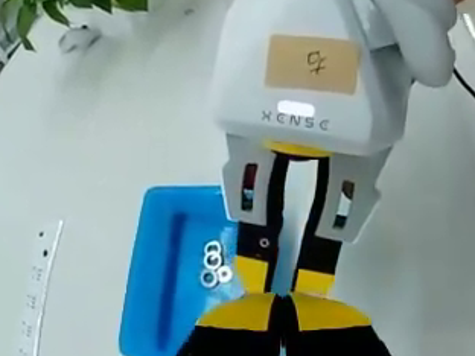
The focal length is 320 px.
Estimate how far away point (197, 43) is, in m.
0.50
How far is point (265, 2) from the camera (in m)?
0.10
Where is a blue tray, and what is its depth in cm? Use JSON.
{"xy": [184, 216], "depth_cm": 32.9}
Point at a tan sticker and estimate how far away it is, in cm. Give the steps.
Pixel: (302, 63)
Edges: (266, 59), (356, 68)
Span in the image = √((356 − 266)² + (68 − 59)²) = 90 px
Actual span ≈ 2.6 cm
Depth = focal length × actual span / span in the image = 320 × 2.6 / 90 = 9.2 cm
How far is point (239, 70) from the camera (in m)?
0.09
